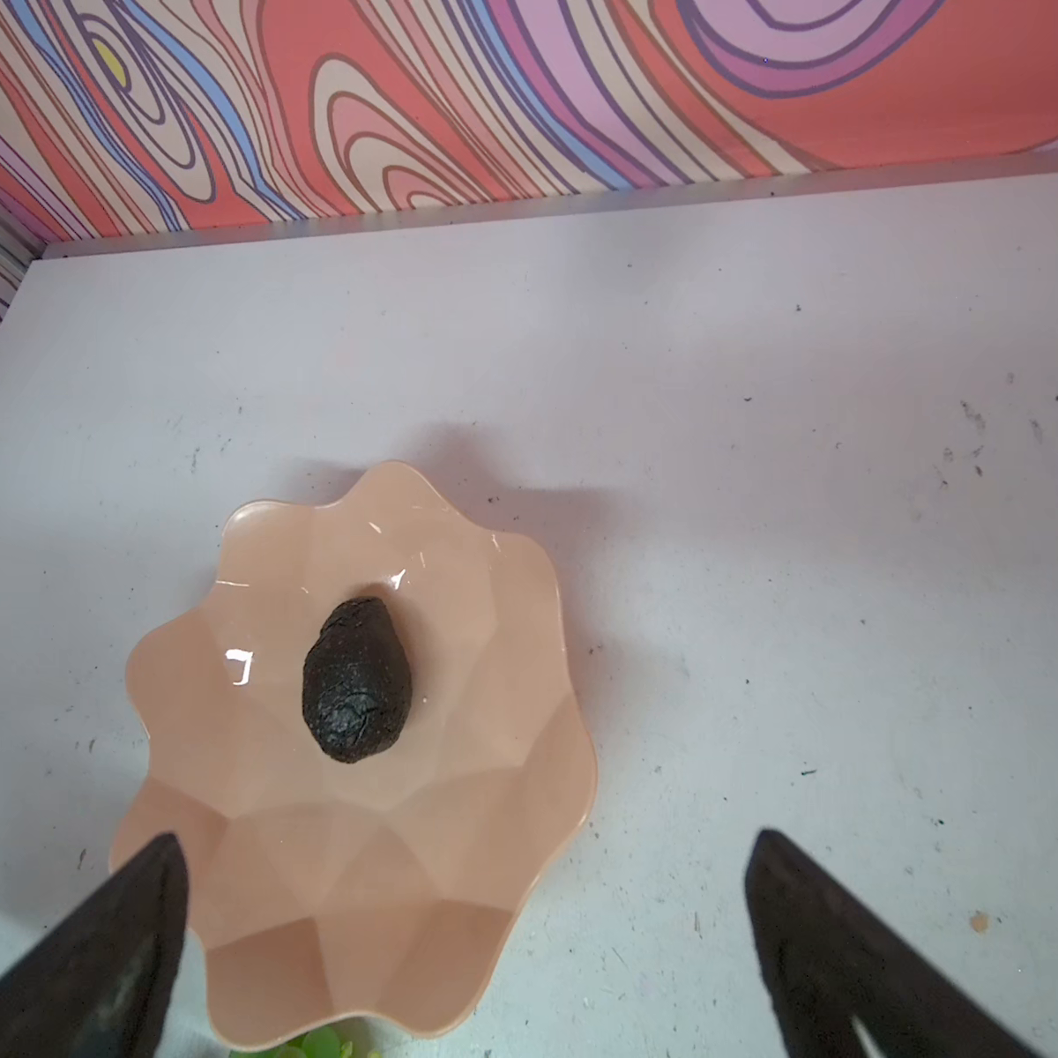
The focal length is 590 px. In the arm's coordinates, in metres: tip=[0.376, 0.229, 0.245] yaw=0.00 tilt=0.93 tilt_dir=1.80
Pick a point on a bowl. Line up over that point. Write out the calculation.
Bowl: pixel (364, 872)
Going straight down, the gripper lands at: (580, 831)
Offset right in the picture ≈ -0.118 m
Offset up in the picture ≈ -0.019 m
Picture right, in the arm's axes = (cos(yaw), sin(yaw)) = (cos(0.00), sin(0.00)) = (1.000, 0.000)
Picture up, in the arm's axes = (-sin(yaw), cos(yaw)) = (0.000, 1.000)
Move = offset right * picture right + offset up * picture up = -0.118 * (1.000, 0.000) + (-0.019) * (0.000, 1.000) = (-0.118, -0.019) m
New position = tip + move = (0.376, 0.229) + (-0.118, -0.019) = (0.258, 0.210) m
Distance to move = sqrt((-0.118)^2 + (-0.019)^2) = 0.120 m
Lined up already (within 0.02 m)? 0.120 >= 0.02, so no
